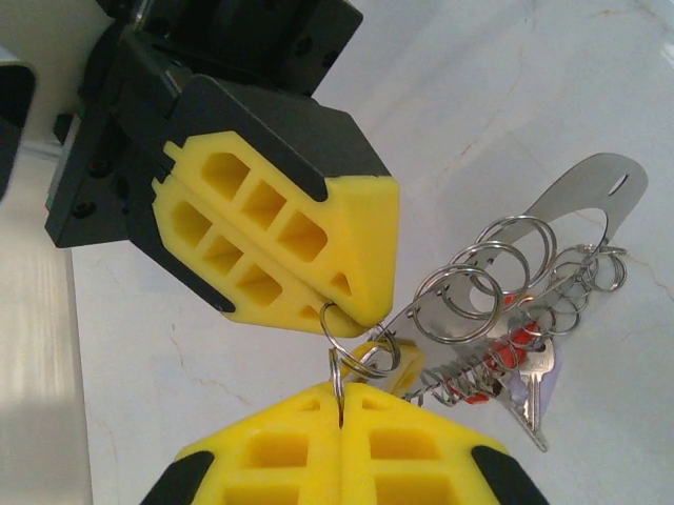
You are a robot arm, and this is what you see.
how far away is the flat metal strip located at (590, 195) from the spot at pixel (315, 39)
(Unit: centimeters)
Around 18.4 cm.
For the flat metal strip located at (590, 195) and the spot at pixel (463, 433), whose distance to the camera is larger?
The flat metal strip located at (590, 195) sits farther back.
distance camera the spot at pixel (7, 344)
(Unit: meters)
Estimated at 0.555 m.
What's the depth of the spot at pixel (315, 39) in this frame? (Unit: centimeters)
Maybe 12.6 cm.
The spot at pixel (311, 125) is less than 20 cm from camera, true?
Yep
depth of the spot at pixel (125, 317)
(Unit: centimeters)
That's 51.9 cm.
